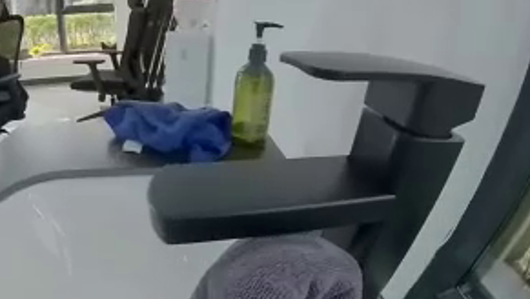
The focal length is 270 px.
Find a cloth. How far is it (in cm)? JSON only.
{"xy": [173, 130], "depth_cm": 38.2}
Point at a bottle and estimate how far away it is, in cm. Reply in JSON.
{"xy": [254, 79], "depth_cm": 38.5}
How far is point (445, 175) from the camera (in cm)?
12.2
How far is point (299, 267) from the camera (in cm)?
10.0
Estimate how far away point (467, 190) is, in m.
0.378
